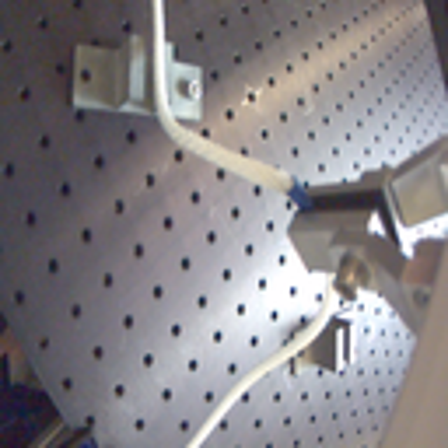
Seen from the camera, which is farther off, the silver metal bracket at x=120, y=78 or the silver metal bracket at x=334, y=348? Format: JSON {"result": "silver metal bracket at x=334, y=348"}
